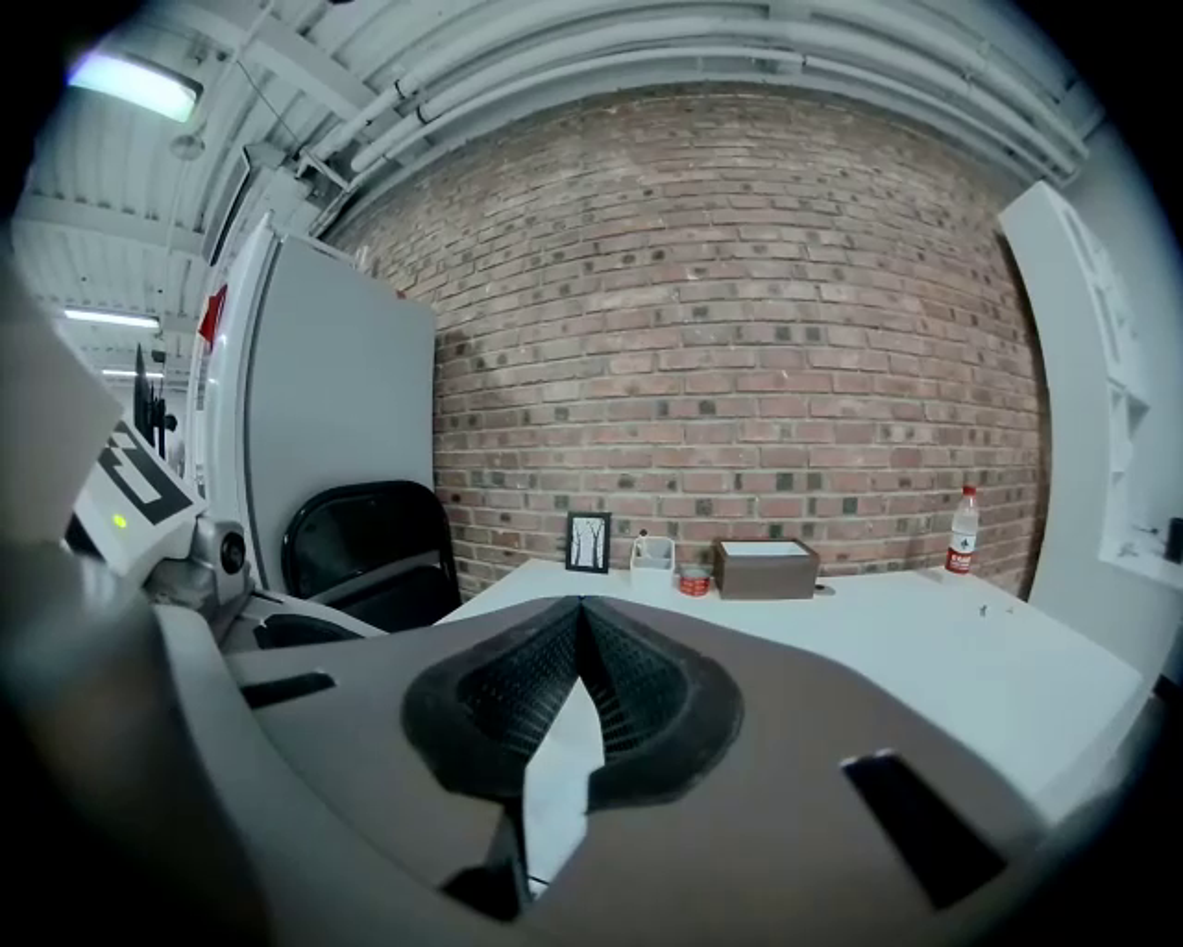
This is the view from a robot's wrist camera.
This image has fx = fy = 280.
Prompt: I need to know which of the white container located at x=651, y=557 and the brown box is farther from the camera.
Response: white container

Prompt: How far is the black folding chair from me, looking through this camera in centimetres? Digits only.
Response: 52.5

